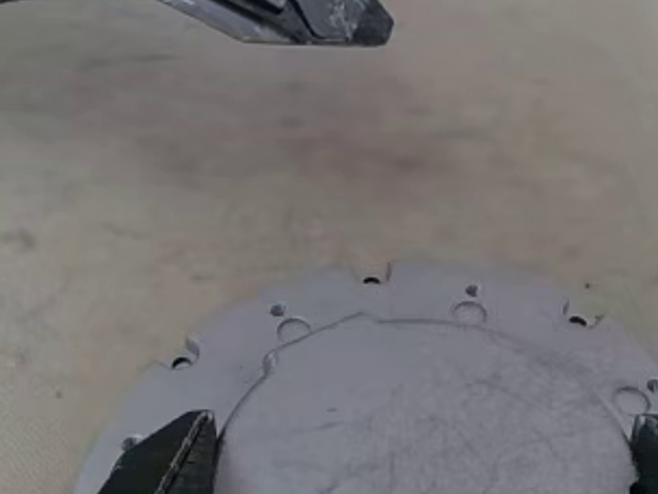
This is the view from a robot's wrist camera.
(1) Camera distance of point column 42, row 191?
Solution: Approx. 6.6 in.
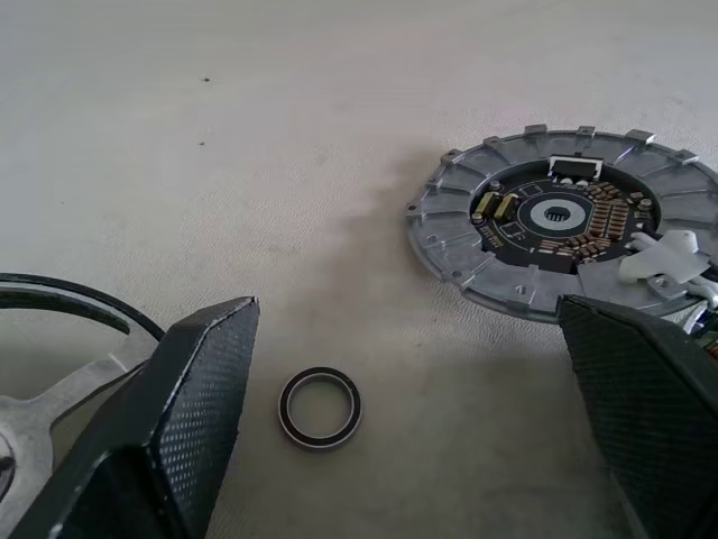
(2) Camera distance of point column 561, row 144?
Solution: Approx. 5.8 in.
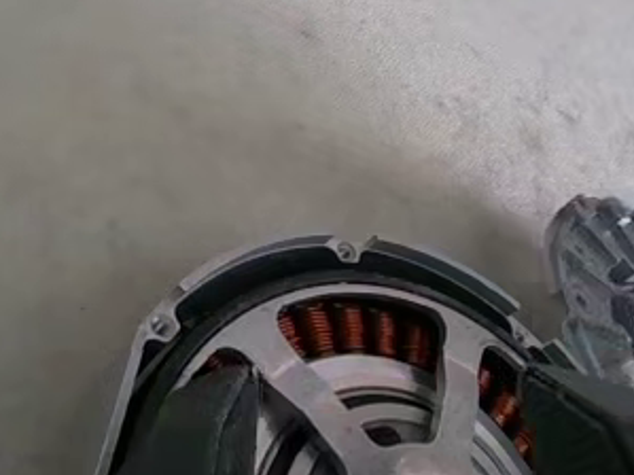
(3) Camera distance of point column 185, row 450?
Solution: Approx. 3.3 in.
